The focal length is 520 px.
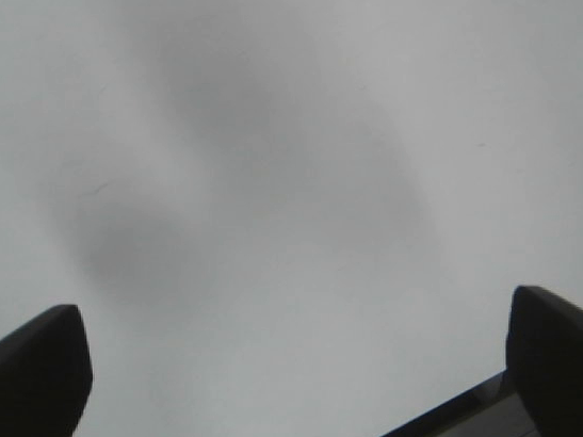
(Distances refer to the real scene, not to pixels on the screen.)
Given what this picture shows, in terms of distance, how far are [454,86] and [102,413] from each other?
0.760 feet

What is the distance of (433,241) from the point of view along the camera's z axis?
27.3cm

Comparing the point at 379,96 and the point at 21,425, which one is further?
the point at 379,96

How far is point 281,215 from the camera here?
0.255m

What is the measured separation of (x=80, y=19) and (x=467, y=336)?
245mm

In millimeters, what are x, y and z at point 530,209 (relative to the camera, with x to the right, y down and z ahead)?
(130, -5, 285)

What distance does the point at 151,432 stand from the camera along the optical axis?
0.253 metres

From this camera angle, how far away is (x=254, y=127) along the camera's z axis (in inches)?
9.80

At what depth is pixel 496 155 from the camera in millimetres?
278

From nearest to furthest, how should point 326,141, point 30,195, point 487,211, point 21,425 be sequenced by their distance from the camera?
point 21,425, point 30,195, point 326,141, point 487,211

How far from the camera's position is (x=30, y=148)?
0.231 metres

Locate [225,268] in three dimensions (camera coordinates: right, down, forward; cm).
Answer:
(-3.2, 2.4, 25.2)

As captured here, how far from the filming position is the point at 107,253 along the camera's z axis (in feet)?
0.792

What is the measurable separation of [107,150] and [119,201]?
23 millimetres

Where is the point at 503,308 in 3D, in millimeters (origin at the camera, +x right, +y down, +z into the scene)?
(115, 49, 287)

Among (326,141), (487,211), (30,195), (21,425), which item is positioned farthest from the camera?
(487,211)

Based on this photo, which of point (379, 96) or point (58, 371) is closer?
point (58, 371)

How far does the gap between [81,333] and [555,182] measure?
0.258 m

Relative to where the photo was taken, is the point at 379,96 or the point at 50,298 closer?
the point at 50,298

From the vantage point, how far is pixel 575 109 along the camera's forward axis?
285mm

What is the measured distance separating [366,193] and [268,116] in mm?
62

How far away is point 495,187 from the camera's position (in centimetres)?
28.0

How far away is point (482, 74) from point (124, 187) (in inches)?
7.39
